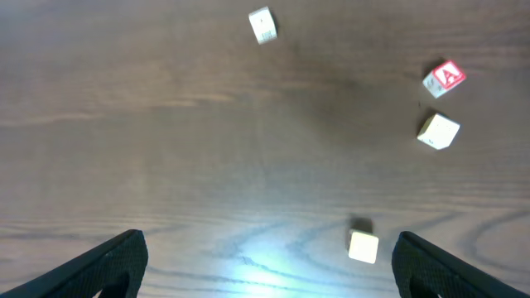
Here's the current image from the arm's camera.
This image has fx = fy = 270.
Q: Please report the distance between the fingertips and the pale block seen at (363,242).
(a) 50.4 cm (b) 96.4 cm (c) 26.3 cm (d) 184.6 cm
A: (c) 26.3 cm
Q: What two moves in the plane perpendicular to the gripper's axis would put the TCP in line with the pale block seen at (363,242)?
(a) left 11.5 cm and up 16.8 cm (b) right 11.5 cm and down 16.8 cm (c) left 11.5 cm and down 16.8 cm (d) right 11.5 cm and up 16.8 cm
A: (b) right 11.5 cm and down 16.8 cm
